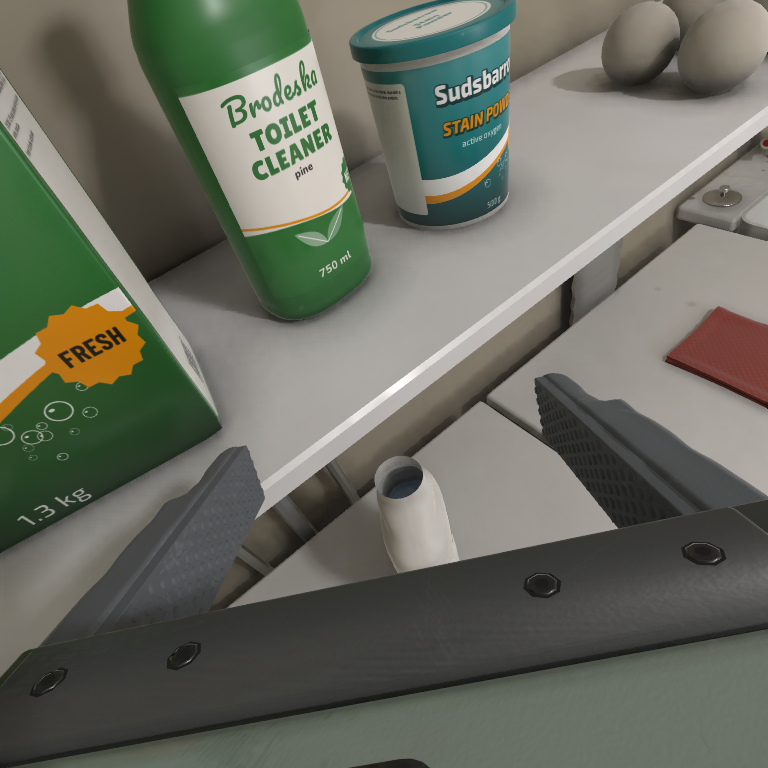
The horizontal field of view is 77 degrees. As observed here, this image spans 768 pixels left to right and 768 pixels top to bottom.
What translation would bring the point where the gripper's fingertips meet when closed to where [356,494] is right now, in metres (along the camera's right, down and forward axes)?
(-0.045, 0.145, 0.540)

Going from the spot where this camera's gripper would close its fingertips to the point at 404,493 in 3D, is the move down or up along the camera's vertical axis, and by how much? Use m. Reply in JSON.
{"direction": "down", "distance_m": 0.098}

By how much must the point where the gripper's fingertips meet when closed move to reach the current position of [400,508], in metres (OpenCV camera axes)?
(0.011, 0.088, 0.238)

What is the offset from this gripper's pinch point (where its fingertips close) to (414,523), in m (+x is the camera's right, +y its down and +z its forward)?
(0.023, 0.102, 0.241)

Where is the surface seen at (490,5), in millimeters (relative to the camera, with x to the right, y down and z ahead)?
(68, -241, 306)

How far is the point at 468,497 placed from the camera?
659mm

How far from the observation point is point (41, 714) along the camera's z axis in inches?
2.50

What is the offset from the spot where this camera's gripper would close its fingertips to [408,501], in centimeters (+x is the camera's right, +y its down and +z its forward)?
(1.7, 8.0, 23.2)

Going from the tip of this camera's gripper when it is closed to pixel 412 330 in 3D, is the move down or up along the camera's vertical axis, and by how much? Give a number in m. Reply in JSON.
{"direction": "up", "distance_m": 0.056}

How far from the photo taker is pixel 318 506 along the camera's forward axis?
749mm

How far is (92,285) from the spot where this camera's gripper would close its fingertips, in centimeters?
14.3

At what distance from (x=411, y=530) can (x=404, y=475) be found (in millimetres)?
104

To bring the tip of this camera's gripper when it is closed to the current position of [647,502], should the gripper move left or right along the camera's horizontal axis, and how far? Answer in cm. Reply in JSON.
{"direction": "right", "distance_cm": 5.1}

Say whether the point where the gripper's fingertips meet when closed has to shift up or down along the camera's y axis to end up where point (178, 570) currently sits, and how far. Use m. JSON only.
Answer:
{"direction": "down", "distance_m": 0.026}

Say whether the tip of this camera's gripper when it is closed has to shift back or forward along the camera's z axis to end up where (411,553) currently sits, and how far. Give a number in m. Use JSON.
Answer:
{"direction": "forward", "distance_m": 0.247}

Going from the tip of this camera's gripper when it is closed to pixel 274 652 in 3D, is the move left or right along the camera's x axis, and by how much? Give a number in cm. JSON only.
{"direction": "left", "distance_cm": 1.8}

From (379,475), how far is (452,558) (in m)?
0.117

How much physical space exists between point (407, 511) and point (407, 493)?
0.100m

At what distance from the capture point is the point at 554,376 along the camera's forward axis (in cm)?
17.0

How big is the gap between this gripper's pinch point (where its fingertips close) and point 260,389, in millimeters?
141
